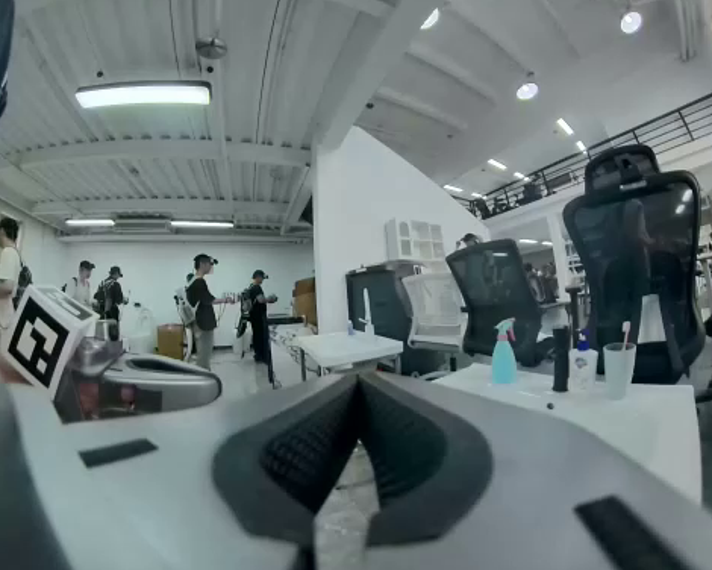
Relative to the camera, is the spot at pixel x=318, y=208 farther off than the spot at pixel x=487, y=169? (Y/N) N
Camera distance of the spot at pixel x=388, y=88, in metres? ~4.33 meters
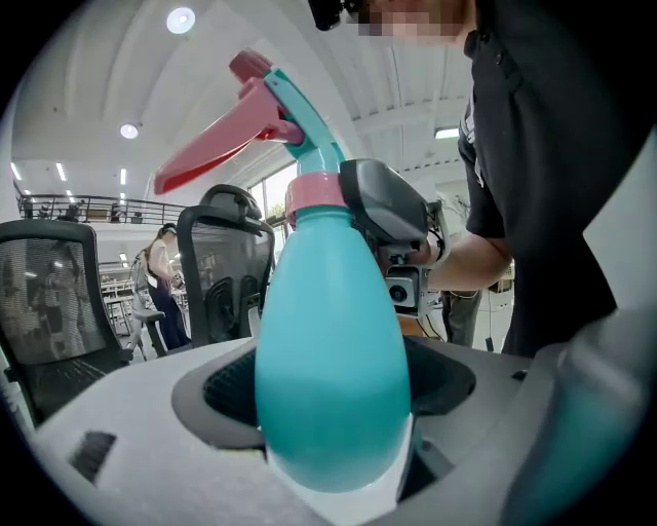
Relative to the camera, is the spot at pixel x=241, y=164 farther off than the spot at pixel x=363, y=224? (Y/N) Y
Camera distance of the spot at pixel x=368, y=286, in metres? ~0.08 meters
